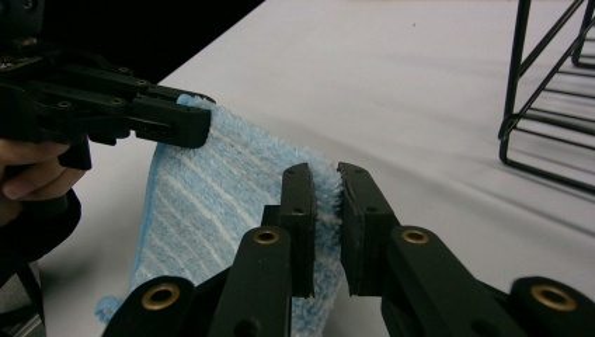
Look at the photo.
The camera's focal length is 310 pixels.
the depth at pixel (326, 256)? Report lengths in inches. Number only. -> 3.9
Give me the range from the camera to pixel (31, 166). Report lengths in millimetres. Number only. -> 183
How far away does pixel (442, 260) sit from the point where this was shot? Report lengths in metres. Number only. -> 0.060
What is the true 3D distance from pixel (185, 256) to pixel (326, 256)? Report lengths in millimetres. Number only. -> 105
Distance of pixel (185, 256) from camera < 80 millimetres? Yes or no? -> No.
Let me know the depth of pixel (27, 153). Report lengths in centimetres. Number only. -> 16.1
